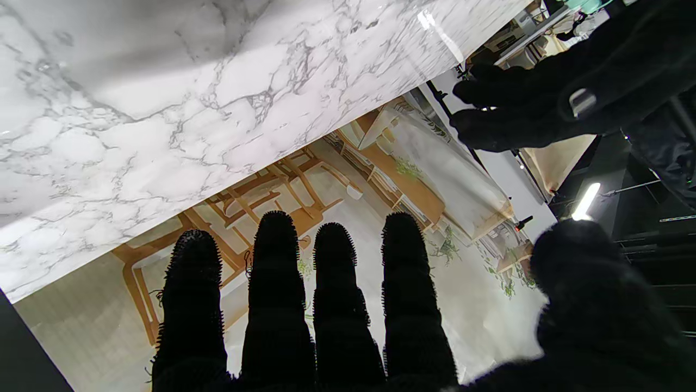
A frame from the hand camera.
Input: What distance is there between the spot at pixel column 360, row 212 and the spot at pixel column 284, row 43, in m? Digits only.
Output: 0.638
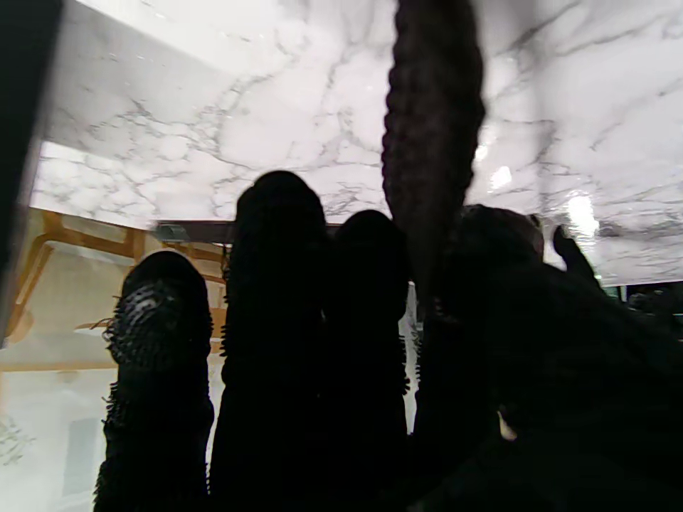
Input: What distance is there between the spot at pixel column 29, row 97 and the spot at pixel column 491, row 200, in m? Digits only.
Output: 0.341
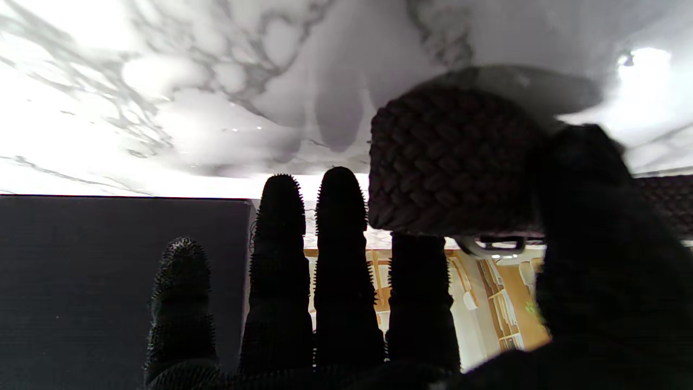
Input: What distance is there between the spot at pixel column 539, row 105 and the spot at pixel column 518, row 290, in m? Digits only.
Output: 1.063
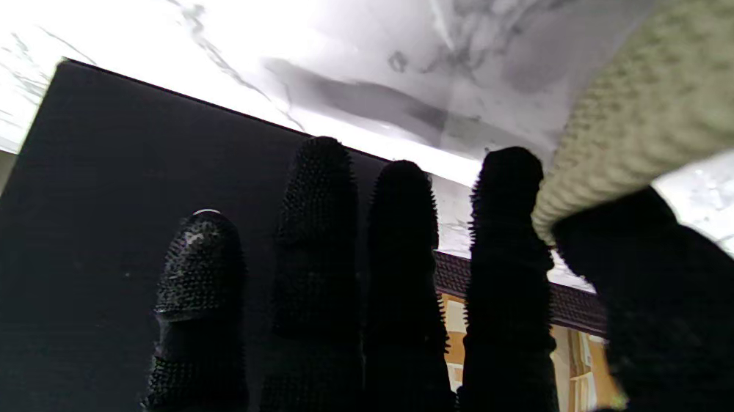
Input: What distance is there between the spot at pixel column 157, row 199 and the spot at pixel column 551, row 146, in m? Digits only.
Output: 0.130
